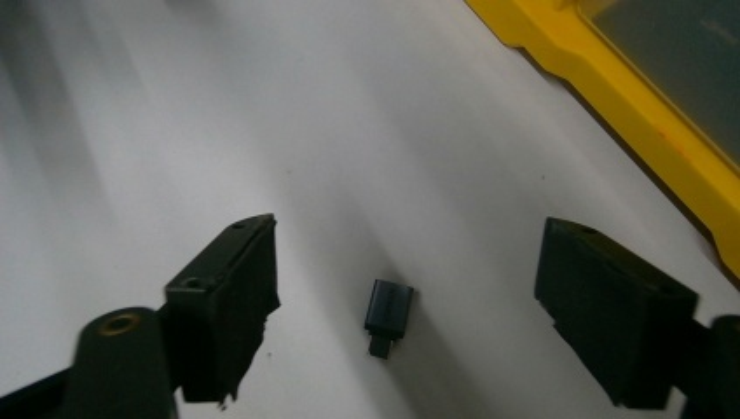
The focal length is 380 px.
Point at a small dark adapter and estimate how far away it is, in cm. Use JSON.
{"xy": [386, 318], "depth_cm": 13.3}
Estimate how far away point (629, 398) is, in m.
0.068
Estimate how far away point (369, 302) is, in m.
0.143
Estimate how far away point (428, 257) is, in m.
0.147
